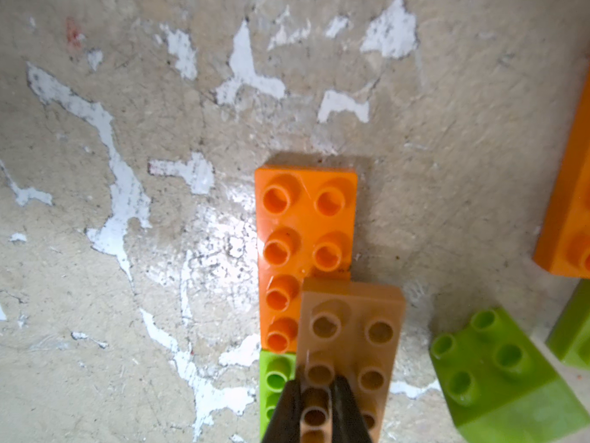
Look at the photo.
(1) Which one is less deep in the scene, the small lime square brick at [493, 375] or the lime green brick at [274, 375]?
A) the small lime square brick
B) the lime green brick
Solution: A
(2) How far is the orange brick at [305, 213] from me, looking through this camera?
A) 14 cm
B) 9 cm
Solution: B
(3) Estimate the distance from the camera to the brown brick at [368, 311].
A) 9 cm
B) 14 cm
C) 5 cm
Solution: A
(4) Does the point at [243, 352] lie beyond 7 cm of the camera?
A) Yes
B) No
Solution: A
(5) What's the distance to the point at [186, 375] from the camera position?
A) 3 cm
B) 13 cm
C) 5 cm
D) 8 cm
Solution: B
(6) Along the viewing direction, how far away is the point at [501, 15]?
A) 4 cm
B) 3 cm
C) 5 cm
D) 8 cm
Solution: D
(7) What's the as-the-crow-flies distance from the lime green brick at [274, 375] to the small lime square brick at [493, 375]?
A) 13 cm
B) 38 cm
C) 22 cm
D) 7 cm
Solution: D
(8) How far apart, point to point, are the point at [186, 375] and the point at [501, 15]?
A) 25 cm
B) 17 cm
Solution: B
